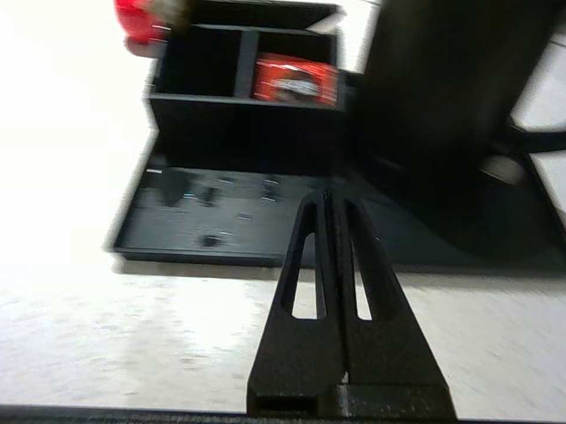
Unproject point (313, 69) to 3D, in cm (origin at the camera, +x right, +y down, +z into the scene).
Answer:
(2.8, -12.9, 34.2)

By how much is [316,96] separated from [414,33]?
114 mm

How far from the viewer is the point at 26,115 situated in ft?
1.277

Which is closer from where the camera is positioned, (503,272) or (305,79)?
(503,272)

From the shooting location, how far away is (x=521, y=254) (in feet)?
0.926

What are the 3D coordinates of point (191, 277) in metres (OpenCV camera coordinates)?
(-0.068, 0.049, 0.283)

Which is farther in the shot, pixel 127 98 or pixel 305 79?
pixel 127 98

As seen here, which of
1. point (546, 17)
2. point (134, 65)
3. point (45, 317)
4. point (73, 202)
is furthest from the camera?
point (134, 65)

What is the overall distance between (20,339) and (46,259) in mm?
61

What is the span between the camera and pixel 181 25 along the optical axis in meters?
0.332

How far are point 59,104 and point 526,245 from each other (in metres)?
0.459

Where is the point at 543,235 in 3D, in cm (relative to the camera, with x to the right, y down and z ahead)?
(21.0, 1.9, 29.3)

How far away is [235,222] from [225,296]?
0.201ft

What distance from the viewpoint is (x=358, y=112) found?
0.310 metres

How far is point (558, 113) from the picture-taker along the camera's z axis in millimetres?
399

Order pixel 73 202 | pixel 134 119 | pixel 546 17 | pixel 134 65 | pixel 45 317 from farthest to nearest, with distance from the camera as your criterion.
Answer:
pixel 134 65, pixel 134 119, pixel 73 202, pixel 45 317, pixel 546 17

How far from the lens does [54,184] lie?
1.104 feet

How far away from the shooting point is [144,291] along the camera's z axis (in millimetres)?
277

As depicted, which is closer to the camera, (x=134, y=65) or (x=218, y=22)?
(x=218, y=22)

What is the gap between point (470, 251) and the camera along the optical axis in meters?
0.283

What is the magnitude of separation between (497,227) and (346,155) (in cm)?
13.8

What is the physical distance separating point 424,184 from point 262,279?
15.6 cm

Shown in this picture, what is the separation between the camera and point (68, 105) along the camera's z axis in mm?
399
